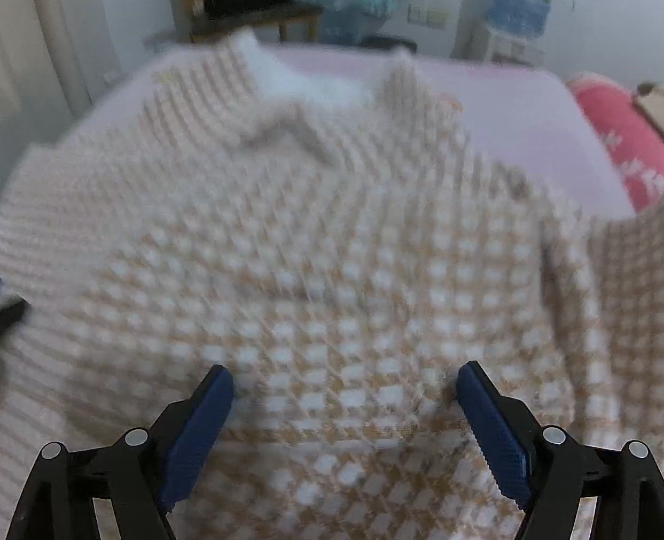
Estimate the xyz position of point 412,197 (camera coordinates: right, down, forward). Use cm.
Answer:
(3.7, -3.4, 14.9)

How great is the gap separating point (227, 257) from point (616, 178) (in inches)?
10.99

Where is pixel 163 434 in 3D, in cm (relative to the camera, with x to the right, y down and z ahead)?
(-4.4, 4.2, 6.9)

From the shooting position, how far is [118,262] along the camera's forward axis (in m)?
0.120

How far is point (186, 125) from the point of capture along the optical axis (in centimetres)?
19.9

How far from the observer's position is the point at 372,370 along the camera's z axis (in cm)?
11.4

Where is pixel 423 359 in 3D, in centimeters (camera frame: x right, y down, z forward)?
(3.4, 3.3, 11.5)

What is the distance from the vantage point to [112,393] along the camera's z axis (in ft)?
0.334

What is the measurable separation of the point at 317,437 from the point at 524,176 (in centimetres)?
16.5

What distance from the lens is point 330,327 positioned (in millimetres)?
125

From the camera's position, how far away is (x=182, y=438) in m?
0.070

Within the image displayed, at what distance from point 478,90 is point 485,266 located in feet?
0.767

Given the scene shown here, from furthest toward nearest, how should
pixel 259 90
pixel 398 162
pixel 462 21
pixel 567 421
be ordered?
pixel 462 21 → pixel 259 90 → pixel 398 162 → pixel 567 421

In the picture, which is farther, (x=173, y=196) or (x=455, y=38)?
(x=455, y=38)

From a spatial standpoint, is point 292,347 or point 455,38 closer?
point 292,347

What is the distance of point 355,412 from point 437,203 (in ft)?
0.308

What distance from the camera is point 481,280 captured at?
0.128 meters

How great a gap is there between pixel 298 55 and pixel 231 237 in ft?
0.920

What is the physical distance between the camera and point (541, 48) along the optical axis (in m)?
0.877

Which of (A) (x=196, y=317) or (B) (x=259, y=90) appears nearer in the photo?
(A) (x=196, y=317)

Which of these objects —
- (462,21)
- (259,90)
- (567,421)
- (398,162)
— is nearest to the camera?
(567,421)

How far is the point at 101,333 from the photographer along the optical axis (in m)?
0.109

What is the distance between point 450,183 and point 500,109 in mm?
159
